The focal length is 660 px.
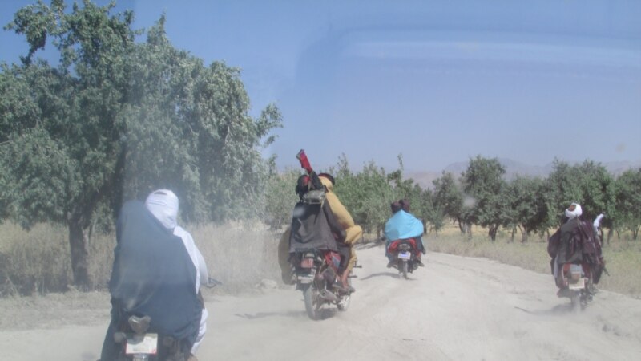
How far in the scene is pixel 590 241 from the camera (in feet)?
35.6

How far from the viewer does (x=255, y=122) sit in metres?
13.6

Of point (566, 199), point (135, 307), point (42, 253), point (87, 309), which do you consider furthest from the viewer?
point (566, 199)

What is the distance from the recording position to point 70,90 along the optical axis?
36.2ft

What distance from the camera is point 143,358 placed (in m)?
4.74

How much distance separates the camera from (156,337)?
4.84 metres

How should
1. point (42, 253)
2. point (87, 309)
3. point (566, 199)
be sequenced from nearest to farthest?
point (87, 309)
point (42, 253)
point (566, 199)

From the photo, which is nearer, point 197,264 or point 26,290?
point 197,264

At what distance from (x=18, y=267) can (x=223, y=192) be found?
385cm

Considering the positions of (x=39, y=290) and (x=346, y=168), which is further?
(x=346, y=168)

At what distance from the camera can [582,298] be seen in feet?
36.1

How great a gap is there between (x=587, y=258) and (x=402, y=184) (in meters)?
36.4

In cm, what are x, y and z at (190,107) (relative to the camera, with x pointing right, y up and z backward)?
(-235, 131, -1185)

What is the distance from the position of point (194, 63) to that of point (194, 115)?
3.01 feet

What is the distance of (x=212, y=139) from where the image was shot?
12258 millimetres

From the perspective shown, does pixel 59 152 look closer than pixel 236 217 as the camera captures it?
Yes

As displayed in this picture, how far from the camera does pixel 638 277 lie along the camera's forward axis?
52.6 ft

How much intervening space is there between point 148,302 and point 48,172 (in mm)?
6224

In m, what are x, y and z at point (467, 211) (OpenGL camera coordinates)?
(12.73, -2.67, -56.97)

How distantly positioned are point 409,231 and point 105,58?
785cm

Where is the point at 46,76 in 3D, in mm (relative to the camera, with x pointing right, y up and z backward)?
(-4605, 1746, -11070)

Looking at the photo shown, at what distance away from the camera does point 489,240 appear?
38.9m

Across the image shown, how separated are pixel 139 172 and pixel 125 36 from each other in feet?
7.89
